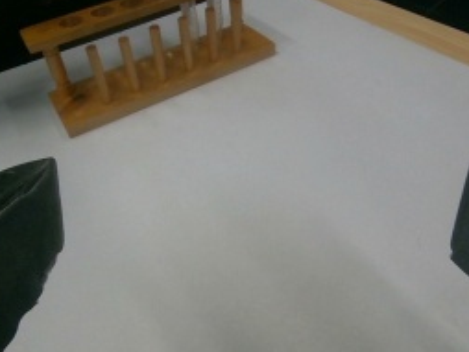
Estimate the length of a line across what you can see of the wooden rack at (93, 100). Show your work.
Actual size ≈ 20.2 cm
Opposite edges: (54, 80), (241, 18)
Size in pixels = √((241 − 54)² + (80 − 18)²) = 197 px
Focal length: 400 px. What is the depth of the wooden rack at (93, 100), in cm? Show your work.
Distance = focal length × actual size ÷ size in pixels = 400 × 20.2 ÷ 197 = 41.0 cm
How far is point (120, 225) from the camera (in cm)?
29.7
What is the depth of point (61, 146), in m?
0.368
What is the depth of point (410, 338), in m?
0.224
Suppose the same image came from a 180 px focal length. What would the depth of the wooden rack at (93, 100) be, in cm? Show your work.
Distance = focal length × actual size ÷ size in pixels = 180 × 20.2 ÷ 197 = 18.5 cm
